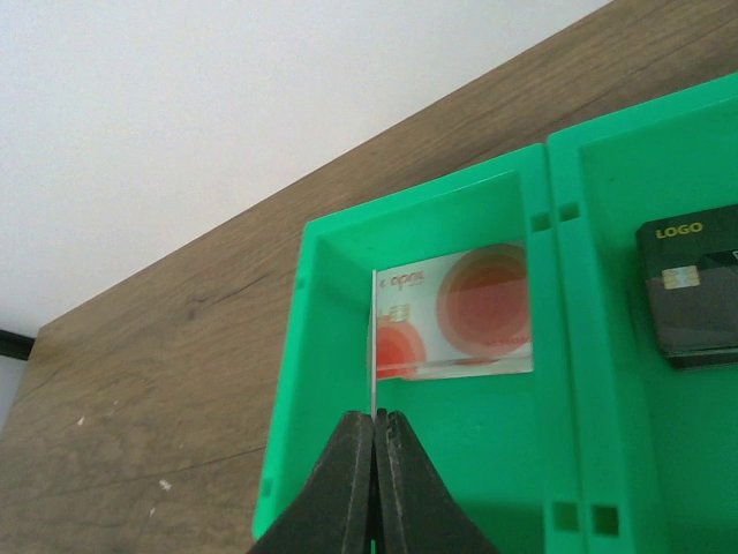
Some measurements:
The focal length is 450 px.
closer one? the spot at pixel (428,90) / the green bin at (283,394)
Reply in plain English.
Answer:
Going with the green bin at (283,394).
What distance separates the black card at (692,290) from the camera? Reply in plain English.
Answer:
Estimated at 16.9 cm.
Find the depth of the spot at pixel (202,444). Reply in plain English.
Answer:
The camera is 33.1 cm from the spot at pixel (202,444).
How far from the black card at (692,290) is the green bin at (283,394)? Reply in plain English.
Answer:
Estimated: 16.7 cm.
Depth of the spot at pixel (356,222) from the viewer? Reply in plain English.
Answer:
Somewhere near 21.0 cm.
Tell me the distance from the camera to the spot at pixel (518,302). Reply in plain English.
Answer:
Roughly 19.3 cm.
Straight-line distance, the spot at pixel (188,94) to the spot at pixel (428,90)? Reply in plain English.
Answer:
17.2 cm
